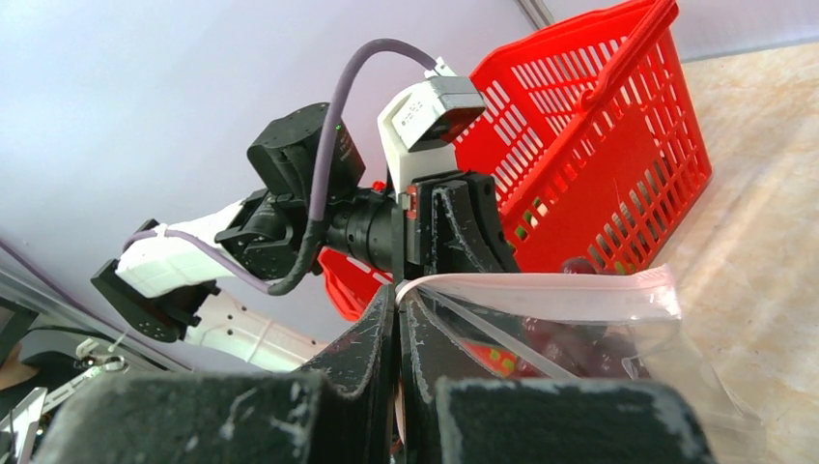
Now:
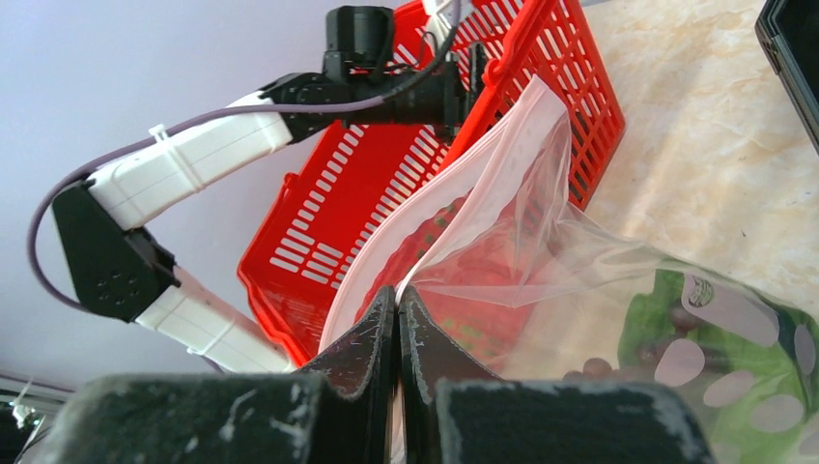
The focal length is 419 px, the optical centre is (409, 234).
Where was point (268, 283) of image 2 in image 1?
[340, 276]
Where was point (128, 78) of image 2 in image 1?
[256, 87]
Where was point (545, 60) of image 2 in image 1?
[635, 101]
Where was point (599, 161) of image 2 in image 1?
[680, 205]
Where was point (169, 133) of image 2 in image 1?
moved
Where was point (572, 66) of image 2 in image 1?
[662, 110]
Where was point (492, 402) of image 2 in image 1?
on the gripper
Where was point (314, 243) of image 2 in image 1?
hidden
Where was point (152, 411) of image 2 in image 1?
on the gripper
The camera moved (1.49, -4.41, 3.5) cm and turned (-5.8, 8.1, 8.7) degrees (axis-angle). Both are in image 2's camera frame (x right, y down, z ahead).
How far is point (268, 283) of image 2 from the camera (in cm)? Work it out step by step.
Same point in image 1: (340, 276)
Lens distortion: small
Without the rotation = (340, 276) rotated by (5.8, -8.1, -8.7) degrees = (282, 249)
Shift in y = 249 − 283 = -34 px
Pixels from centre = 249 − 234 = 15 px
Depth = (focal length × move down − pixels from centre × move ahead) / shift = (419 × (-4.41) − 15 × 3.5) / (-34) = (-1847.79 − 52.5) / (-34) = -1900.29 / (-34) = 55.9 cm
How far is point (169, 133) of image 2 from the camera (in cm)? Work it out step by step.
Same point in image 1: it moved, so can't triangulate
Depth ≈ 38.8 cm
